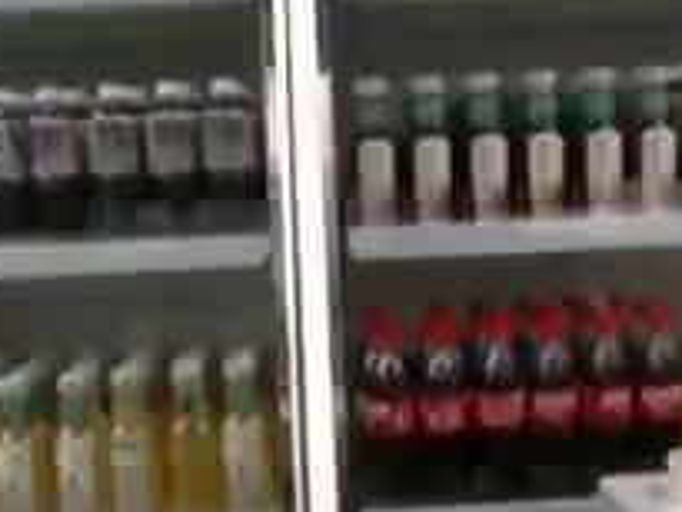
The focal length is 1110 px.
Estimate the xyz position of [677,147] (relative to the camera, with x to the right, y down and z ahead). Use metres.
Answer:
(0.442, -0.140, 1.456)

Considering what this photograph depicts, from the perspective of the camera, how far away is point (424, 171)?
143.5 cm

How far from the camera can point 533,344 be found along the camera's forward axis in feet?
4.65

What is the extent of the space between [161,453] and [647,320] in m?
0.66

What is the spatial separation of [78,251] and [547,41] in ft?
2.54

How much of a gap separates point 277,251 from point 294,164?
0.10m

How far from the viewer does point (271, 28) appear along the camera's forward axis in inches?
50.41

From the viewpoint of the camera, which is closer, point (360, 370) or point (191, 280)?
point (360, 370)

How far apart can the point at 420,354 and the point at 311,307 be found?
8.77 inches

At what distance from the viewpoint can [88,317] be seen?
1.71 metres

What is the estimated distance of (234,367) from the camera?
140.6 cm

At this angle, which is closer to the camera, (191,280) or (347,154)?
(347,154)

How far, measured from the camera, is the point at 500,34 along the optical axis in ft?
5.49

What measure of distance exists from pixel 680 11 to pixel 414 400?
0.70 m

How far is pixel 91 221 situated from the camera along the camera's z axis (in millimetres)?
1460

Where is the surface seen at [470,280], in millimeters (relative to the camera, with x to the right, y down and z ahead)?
(196, 40, 1670)

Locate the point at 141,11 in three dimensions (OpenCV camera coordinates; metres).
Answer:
(-0.263, -0.319, 1.492)

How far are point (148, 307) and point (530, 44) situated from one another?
709 mm

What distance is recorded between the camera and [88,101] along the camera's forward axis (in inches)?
57.75

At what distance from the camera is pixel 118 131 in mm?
1443

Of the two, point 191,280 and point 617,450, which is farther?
point 191,280
